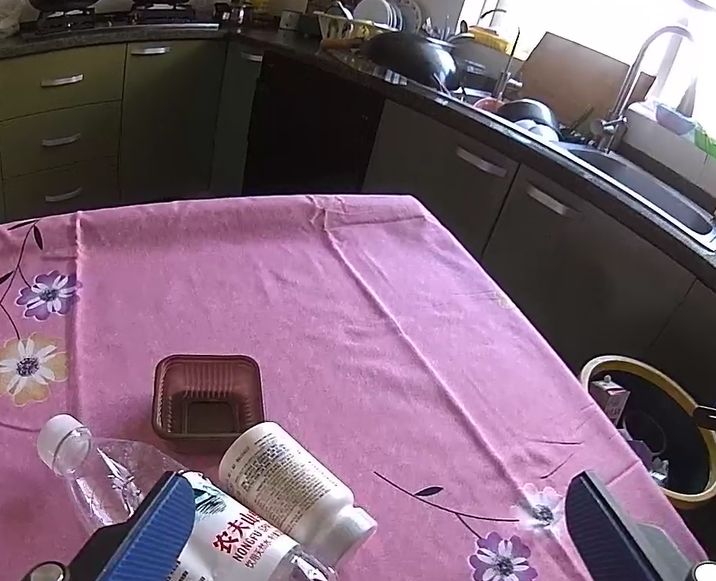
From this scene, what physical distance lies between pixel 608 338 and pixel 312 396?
0.70 meters

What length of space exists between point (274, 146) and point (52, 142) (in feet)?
2.65

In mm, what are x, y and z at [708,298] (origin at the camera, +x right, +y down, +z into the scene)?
(589, -5, 644)

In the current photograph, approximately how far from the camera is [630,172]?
3.462 feet

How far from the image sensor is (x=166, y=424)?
0.27 m

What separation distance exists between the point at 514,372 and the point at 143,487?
325mm

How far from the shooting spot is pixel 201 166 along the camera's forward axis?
184.8 centimetres

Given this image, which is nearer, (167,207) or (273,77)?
(167,207)

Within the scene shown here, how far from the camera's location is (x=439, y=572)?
0.24 m

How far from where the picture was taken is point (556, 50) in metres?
1.26

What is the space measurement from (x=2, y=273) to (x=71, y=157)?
137.7 cm

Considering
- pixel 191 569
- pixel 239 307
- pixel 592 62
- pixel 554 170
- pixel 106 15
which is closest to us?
pixel 191 569

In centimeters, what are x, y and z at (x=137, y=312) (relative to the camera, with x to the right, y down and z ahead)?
(-18.3, 1.4, 36.5)

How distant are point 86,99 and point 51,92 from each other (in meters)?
0.14

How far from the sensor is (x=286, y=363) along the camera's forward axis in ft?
1.17

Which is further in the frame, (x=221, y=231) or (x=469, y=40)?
(x=469, y=40)

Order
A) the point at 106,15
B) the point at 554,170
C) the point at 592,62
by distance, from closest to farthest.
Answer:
1. the point at 554,170
2. the point at 592,62
3. the point at 106,15

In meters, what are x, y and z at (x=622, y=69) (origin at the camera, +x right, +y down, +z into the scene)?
(0.734, -0.657, 1.101)

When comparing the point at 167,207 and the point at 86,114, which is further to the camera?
the point at 86,114

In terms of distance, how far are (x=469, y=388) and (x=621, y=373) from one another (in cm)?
31.0

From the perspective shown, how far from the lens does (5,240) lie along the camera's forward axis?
1.206 feet

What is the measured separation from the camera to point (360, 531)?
213mm

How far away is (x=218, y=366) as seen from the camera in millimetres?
308
